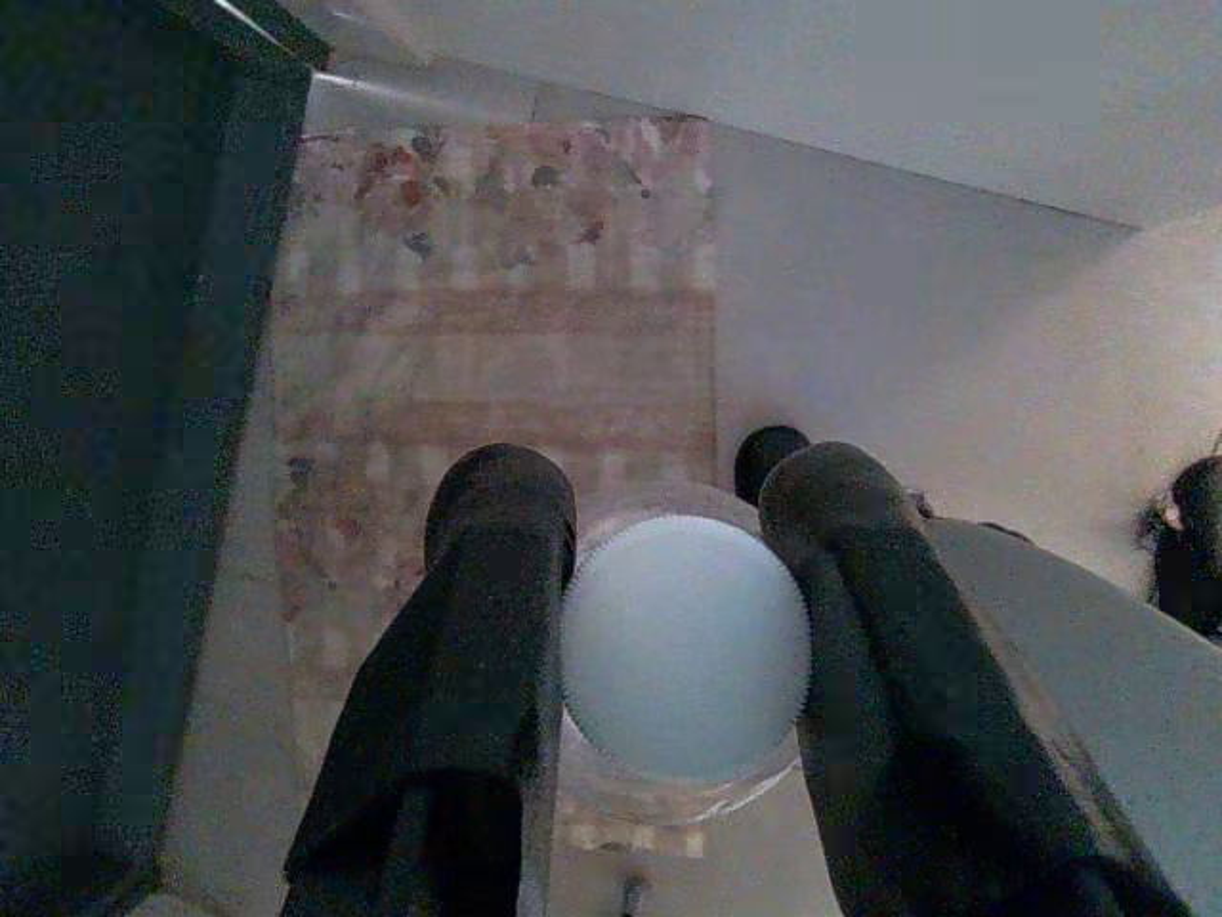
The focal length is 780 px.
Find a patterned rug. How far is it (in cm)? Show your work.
Position in the image: (489, 285)
Endpoints: (278, 455), (712, 443)
Apparent size = sqrt((712 - 278)^2 + (455 - 443)^2) = 434 px
Real size: about 37.6 cm
Distance = focal length * real size / apparent size = 780 * 37.6 / 434 = 67.6 cm
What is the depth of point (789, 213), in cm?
59.6
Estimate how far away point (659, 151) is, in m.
0.603
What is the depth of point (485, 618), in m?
0.067
